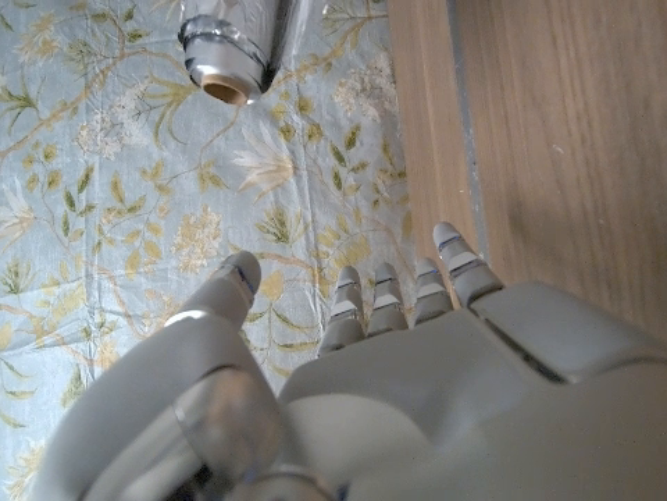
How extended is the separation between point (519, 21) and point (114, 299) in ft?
1.817

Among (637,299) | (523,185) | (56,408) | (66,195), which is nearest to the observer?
(637,299)

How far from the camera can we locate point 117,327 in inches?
18.01

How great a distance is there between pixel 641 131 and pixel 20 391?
0.732 m

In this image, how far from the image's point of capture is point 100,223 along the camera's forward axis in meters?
0.493

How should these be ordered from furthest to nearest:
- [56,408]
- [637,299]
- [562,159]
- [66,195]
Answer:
1. [66,195]
2. [56,408]
3. [562,159]
4. [637,299]

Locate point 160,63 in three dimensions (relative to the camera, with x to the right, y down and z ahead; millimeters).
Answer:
(-301, -299, 551)

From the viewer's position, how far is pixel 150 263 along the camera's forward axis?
1.547ft

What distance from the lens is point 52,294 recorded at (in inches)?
19.10

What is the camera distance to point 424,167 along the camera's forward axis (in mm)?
414

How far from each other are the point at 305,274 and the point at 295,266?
19mm

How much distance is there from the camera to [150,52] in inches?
21.97

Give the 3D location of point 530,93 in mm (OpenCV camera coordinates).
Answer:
(112, -82, 177)

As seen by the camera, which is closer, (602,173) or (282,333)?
(602,173)

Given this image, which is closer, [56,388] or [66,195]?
[56,388]

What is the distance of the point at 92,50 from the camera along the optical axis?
22.34 inches

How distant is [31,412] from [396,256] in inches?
23.45

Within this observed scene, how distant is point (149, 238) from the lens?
479 millimetres

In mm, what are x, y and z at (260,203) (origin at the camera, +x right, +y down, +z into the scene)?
(-115, -67, 491)

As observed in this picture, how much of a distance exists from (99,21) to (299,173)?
1.538ft

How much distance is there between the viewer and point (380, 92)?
541mm

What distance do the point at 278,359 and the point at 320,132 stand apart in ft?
1.113

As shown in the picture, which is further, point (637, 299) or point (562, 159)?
point (562, 159)
